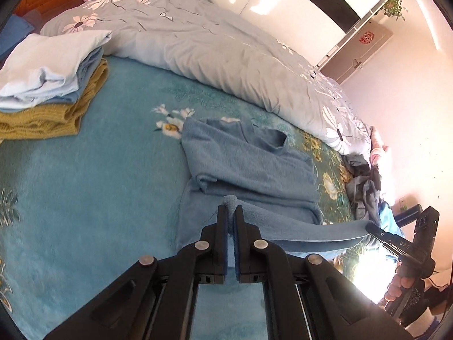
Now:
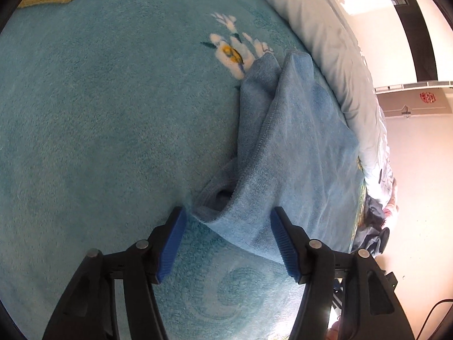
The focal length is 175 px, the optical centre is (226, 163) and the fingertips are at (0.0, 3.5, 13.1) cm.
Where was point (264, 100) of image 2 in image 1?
[196, 142]
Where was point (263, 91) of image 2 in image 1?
[193, 138]
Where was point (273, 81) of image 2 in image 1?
[196, 130]
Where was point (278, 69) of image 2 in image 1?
[196, 122]
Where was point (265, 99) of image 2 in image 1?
[196, 141]
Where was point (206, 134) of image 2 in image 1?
[173, 172]
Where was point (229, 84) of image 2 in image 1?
[175, 144]
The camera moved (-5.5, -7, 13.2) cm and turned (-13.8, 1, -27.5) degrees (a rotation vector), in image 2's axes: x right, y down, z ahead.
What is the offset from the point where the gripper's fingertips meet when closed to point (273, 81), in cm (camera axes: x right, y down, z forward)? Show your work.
In image 1: (196, 130)
Lens distortion: too large to triangulate
Estimated depth ≈ 15.0 cm
Right of the camera ≈ 4.5 cm
Down from the camera ≈ -7.8 cm
Offset = (right, down, depth) - fingertips = (4.5, -7.8, 15.0) - (0.0, 3.5, 13.1) = (4.5, -11.3, 1.9) cm
If I closed now, would that point be between the fingertips? no
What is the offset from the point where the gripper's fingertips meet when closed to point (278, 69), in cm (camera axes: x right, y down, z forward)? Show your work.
In image 1: (196, 122)
Lens distortion: too large to triangulate
Estimated depth ≈ 15.4 cm
Right of the camera ≈ 5.3 cm
Down from the camera ≈ -9.6 cm
Offset = (right, down, depth) - fingertips = (5.3, -9.6, 15.4) - (0.0, 3.5, 13.1) = (5.3, -13.1, 2.3) cm
If I closed now, would that point be between the fingertips? no
